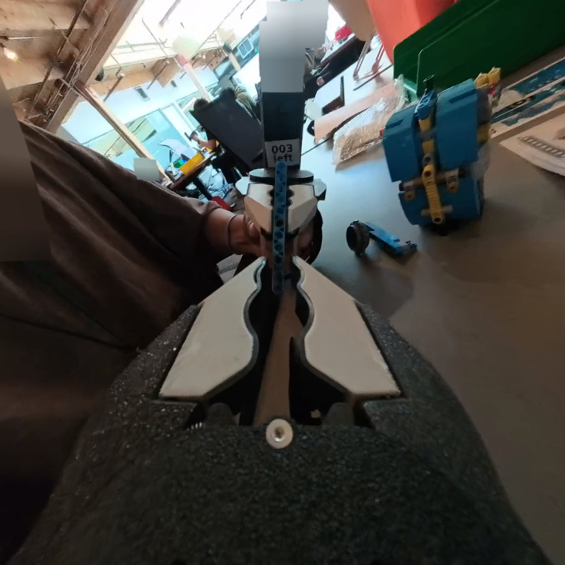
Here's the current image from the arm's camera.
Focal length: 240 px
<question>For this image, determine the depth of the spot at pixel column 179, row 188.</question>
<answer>3303 mm</answer>
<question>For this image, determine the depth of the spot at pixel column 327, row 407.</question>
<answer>72 mm</answer>
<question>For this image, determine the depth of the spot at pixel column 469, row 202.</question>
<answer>207 mm</answer>
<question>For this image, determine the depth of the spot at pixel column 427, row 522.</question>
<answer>40 mm</answer>
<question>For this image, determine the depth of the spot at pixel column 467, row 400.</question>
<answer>149 mm</answer>
